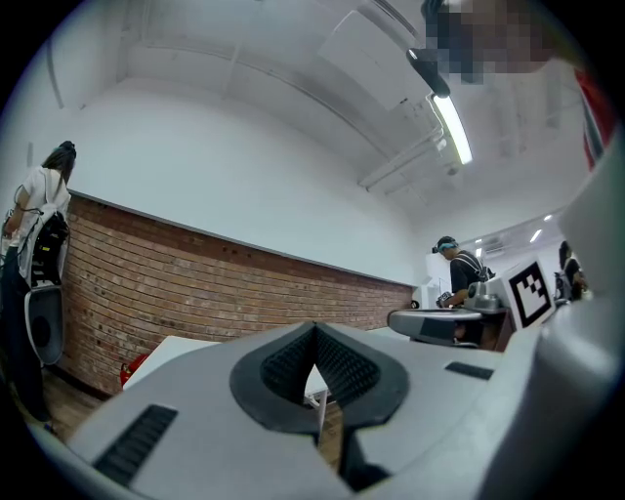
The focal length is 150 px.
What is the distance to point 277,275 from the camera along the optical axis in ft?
4.041

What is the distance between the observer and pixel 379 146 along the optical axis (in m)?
1.928

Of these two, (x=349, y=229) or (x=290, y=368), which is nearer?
(x=290, y=368)

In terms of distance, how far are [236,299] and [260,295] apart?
0.183m

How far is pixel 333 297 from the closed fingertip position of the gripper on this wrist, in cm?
148.2

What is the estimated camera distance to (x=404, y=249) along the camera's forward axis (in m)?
2.568

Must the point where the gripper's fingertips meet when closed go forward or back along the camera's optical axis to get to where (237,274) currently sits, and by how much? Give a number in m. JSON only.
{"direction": "forward", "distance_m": 0.938}

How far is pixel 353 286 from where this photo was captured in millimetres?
1720

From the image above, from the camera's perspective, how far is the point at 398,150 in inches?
78.00

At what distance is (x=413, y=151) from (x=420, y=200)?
1.581 metres

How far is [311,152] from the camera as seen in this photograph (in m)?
1.714

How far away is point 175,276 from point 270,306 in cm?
74.2

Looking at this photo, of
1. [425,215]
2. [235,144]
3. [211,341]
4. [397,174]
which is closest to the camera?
[211,341]

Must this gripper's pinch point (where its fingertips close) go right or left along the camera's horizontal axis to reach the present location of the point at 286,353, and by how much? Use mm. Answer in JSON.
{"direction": "left", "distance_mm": 22}

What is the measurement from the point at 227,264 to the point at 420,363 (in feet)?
3.925

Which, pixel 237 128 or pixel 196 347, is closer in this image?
pixel 196 347

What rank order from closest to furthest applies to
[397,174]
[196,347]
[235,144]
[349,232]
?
1. [196,347]
2. [235,144]
3. [349,232]
4. [397,174]

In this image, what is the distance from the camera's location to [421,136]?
1.640 meters

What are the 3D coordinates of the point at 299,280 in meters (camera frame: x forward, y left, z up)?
(1.336, 0.123, -0.281)

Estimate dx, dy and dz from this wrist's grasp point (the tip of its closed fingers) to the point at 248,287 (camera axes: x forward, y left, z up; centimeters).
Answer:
(95.9, 50.1, -23.5)

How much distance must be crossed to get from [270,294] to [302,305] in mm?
310

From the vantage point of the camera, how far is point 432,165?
201.6 centimetres

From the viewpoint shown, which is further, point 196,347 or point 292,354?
point 196,347

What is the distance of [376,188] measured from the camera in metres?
2.513

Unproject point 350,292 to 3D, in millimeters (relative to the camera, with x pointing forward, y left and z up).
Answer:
(1666, -435, -495)

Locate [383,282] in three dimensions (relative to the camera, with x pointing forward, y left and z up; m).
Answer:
(2.116, -1.078, -0.499)

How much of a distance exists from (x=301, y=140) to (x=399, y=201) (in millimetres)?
2469
